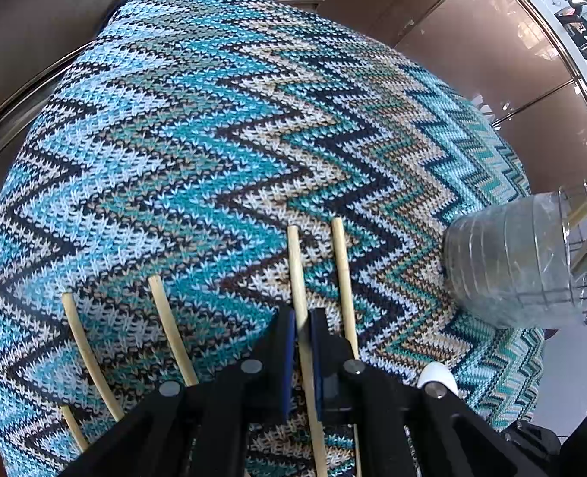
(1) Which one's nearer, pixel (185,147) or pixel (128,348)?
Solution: Pixel (128,348) is nearer the lens.
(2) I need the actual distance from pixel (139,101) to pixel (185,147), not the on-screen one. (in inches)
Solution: That's roughly 2 in.
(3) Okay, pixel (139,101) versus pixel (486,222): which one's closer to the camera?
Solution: Pixel (139,101), by the look of it.
